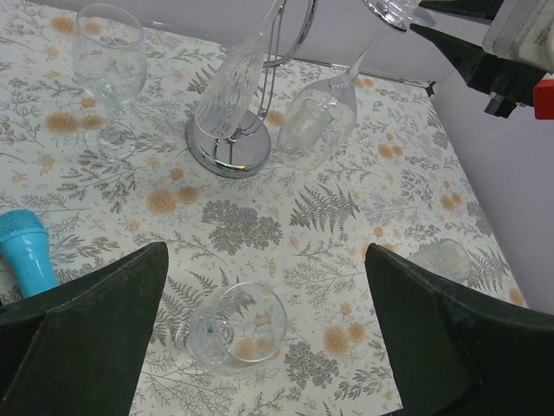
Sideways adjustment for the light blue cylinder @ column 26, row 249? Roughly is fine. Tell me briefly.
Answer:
That's 26 cm to the left.
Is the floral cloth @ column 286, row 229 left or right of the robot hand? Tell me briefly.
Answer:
Right, I think.
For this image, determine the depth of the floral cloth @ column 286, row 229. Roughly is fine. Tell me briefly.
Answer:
The camera is 55 cm from the floral cloth @ column 286, row 229.
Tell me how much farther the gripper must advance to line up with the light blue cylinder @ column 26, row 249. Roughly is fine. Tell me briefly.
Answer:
12 cm along the approach axis.
